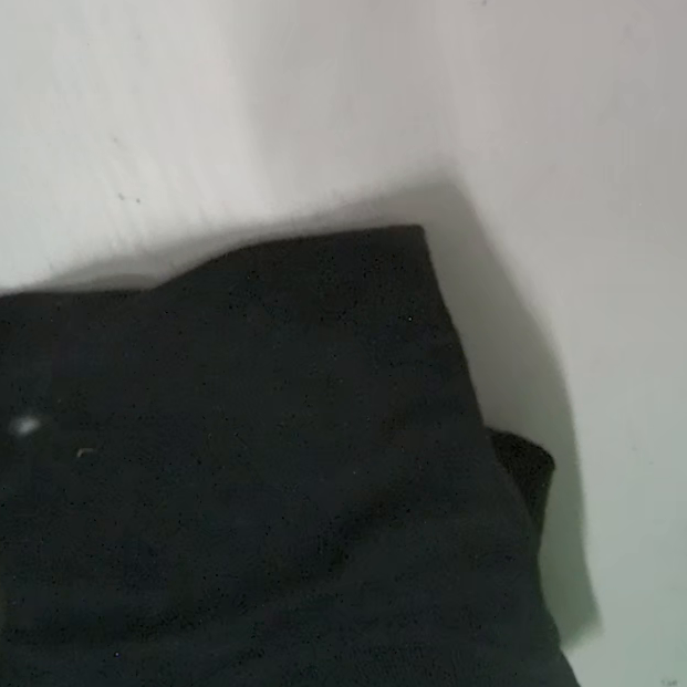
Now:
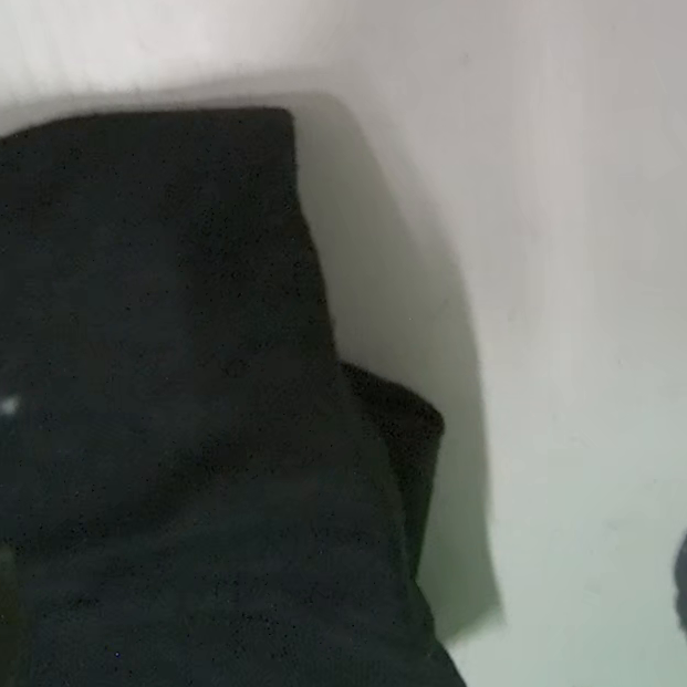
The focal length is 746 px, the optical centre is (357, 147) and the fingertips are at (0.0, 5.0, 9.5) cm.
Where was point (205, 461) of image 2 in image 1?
[364, 517]
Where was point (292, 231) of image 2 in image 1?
[438, 320]
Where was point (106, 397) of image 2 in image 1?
[284, 472]
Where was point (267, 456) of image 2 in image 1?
[421, 505]
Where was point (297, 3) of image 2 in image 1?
[419, 145]
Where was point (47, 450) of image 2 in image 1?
[228, 524]
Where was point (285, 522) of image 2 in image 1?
[436, 560]
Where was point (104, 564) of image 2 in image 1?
[272, 618]
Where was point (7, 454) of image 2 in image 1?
[194, 531]
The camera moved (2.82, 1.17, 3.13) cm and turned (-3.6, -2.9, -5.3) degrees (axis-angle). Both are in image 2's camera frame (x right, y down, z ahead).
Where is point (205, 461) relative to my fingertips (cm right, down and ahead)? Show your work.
In image 1: (364, 517)
Lens distortion: small
Corrected for the turn = (364, 517) rotated by (3.6, 2.9, 5.3) degrees = (370, 461)
Parallax in x = 370 - 205 = 165 px
Pixels from centre = 370 - 357 = 13 px
Depth = (focal length * move right - pixels from centre * move ahead) / parallax = (746 * 2.82 - 13 * 3.13) / 165 = (2103.72 - 40.69) / 165 = 2063.03 / 165 = 12.5 cm
Right of the camera: about -2.6 cm
Down from the camera: about 4.9 cm
Offset = (right, down, depth) - fingertips = (-2.6, 4.9, 12.5) - (0.0, 5.0, 9.5) = (-2.6, -0.1, 3.0) cm
Between the fingers? no
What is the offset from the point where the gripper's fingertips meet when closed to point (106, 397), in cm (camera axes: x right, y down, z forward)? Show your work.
In image 1: (284, 472)
Lens distortion: small
Corrected for the turn = (284, 472) rotated by (3.6, 2.9, 5.3) degrees = (297, 410)
Parallax in x = 297 - 106 = 191 px
Pixels from centre = 297 - 357 = -60 px
Depth = (focal length * move right - pixels from centre * move ahead) / parallax = (746 * 2.82 - (-60) * 3.13) / 191 = (2103.72 - (-187.8)) / 191 = 2291.52 / 191 = 12.0 cm
Right of the camera: about -4.0 cm
Down from the camera: about 3.8 cm
Offset = (right, down, depth) - fingertips = (-4.0, 3.8, 12.0) - (0.0, 5.0, 9.5) = (-4.0, -1.2, 2.5) cm
Between the fingers? no
